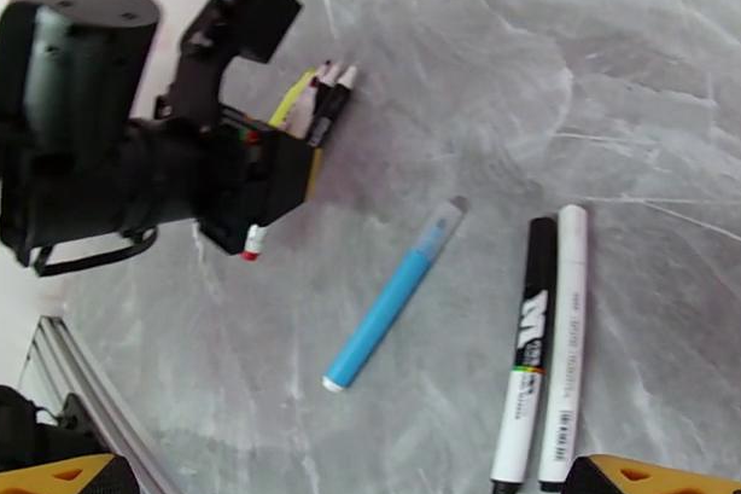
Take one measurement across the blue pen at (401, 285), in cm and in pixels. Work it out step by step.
Real size ≈ 14.2 cm
Endpoints: (331, 389), (462, 197)
Apparent size = √((462 - 331)² + (389 - 197)²) = 232 px
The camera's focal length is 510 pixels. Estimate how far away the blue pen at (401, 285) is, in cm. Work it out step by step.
Distance = focal length · real size / apparent size = 510 · 14.2 / 232 = 31.2 cm
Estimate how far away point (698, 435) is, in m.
0.18
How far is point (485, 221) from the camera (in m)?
0.29
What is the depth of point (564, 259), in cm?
24.3
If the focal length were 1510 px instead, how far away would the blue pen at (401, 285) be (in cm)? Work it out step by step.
Distance = focal length · real size / apparent size = 1510 · 14.2 / 232 = 92.4 cm
